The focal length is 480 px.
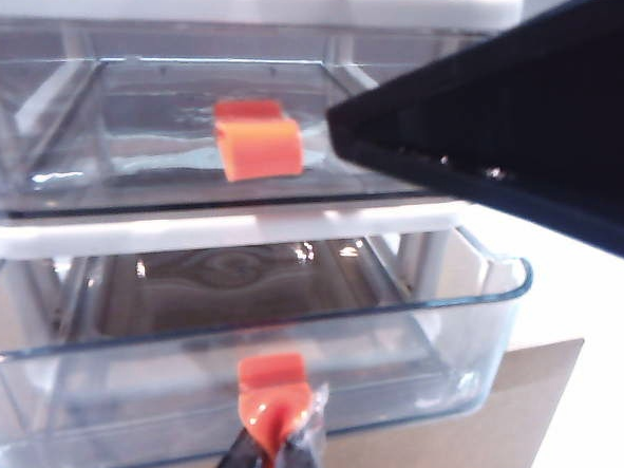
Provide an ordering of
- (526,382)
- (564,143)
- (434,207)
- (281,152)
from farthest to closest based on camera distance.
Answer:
(526,382), (434,207), (281,152), (564,143)

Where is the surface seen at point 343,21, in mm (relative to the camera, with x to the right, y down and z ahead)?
(6, -42, 97)

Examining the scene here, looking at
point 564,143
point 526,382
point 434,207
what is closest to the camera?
point 564,143

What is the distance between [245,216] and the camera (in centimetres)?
11.1

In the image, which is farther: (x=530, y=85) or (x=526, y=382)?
(x=526, y=382)

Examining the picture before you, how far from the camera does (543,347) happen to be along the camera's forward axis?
0.561 ft

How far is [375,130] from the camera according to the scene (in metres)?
0.096

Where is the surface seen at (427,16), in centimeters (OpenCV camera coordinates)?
(2.4, -4.5, 10.0)

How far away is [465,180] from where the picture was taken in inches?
3.09

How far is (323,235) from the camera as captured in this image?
4.69 inches

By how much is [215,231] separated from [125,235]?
1.9 centimetres

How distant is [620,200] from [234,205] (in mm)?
78

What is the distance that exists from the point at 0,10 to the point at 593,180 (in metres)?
0.099

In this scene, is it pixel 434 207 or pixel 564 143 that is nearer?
pixel 564 143

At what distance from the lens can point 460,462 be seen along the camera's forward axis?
0.194 metres

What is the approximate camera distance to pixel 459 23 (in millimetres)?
103

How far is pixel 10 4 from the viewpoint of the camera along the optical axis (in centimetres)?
8.2

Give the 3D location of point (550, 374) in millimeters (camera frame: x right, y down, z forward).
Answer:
(90, 53, 179)

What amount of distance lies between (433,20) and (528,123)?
0.038 metres

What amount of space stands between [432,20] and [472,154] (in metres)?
0.036

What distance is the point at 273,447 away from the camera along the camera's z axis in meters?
0.086

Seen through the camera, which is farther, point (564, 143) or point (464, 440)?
point (464, 440)

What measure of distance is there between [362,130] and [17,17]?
65mm
